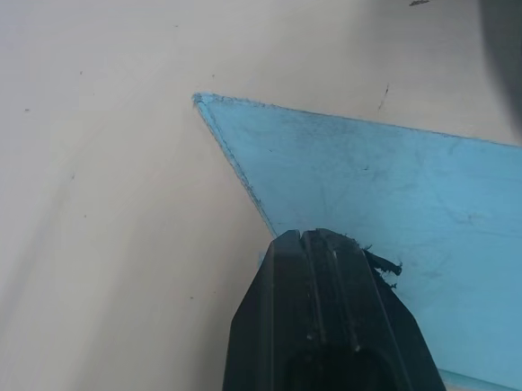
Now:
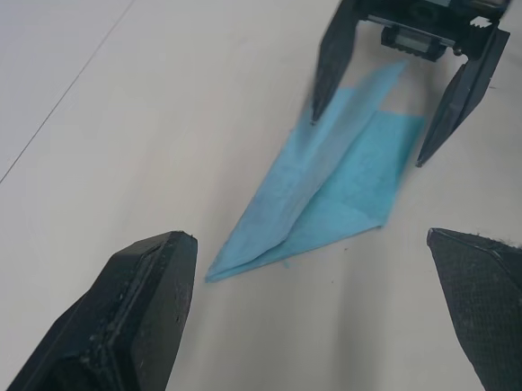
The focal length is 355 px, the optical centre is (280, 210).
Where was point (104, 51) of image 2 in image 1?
out of view
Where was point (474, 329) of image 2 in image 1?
on the gripper
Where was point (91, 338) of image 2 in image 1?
on the gripper
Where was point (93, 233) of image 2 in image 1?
out of view
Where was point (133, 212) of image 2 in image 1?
out of view
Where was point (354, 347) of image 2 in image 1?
out of view
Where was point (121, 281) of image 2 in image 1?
on the gripper
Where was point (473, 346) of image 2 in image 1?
on the gripper
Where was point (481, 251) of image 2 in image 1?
on the gripper
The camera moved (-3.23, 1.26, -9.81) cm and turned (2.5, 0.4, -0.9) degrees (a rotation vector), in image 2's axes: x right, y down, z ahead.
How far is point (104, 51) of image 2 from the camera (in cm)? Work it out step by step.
Same point in image 1: out of view, so can't triangulate
Depth by eye ≈ 27.9 cm
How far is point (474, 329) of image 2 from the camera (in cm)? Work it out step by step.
Same point in image 1: it moves with the camera, so can't triangulate
Depth by eye ≈ 7.8 cm
